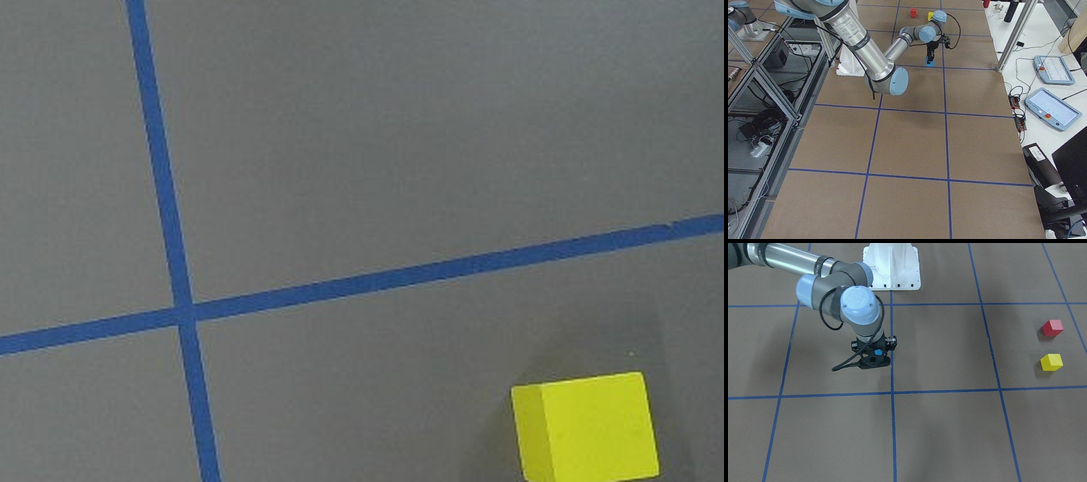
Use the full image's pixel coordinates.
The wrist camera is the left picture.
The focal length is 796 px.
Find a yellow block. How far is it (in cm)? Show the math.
Pixel: (587, 429)
Opposite edges: (518, 441), (652, 423)
Size in the image = sqrt((652 - 518)**2 + (441 - 423)**2) = 135 px
Real size ~ 6.5 cm
Distance = focal length * real size / size in the image = 796 * 6.5 / 135 = 38.3 cm
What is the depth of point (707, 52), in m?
0.441
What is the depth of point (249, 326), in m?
0.429
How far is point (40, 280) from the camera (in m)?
0.433
